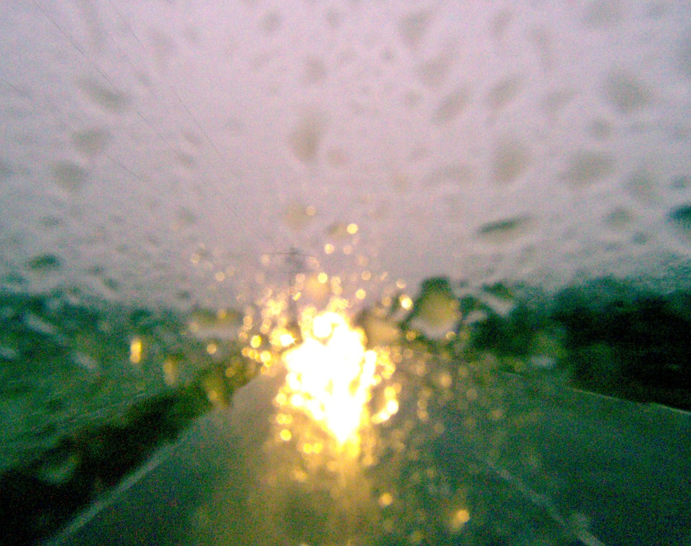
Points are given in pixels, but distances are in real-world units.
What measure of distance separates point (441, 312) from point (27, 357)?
6328 cm

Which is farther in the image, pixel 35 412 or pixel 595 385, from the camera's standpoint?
pixel 35 412

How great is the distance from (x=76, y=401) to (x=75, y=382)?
11.0m

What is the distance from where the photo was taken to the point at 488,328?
45.1 m

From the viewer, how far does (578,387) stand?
11.3m

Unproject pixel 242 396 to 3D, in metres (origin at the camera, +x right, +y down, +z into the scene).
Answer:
(-2.63, 3.15, 10.62)

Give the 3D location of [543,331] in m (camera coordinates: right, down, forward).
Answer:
(15.12, 4.68, 34.44)

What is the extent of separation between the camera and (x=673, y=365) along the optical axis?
64.9 ft

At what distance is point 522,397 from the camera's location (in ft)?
32.1

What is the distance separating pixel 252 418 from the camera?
7.81 meters

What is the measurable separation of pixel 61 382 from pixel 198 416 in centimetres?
3652

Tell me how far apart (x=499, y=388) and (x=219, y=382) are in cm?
781

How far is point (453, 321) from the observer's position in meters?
44.3

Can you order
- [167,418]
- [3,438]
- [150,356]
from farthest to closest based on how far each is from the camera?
1. [150,356]
2. [3,438]
3. [167,418]

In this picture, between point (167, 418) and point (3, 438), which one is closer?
point (167, 418)

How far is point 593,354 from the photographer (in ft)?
83.7

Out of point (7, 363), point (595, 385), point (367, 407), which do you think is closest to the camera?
point (367, 407)

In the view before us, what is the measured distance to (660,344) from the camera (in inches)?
864

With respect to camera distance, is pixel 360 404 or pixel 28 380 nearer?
pixel 360 404

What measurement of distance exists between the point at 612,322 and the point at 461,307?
1534 cm

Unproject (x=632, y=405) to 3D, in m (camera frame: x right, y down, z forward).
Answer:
(5.52, 2.60, 8.60)

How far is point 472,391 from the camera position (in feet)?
34.7

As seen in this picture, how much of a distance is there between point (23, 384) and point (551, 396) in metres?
41.9
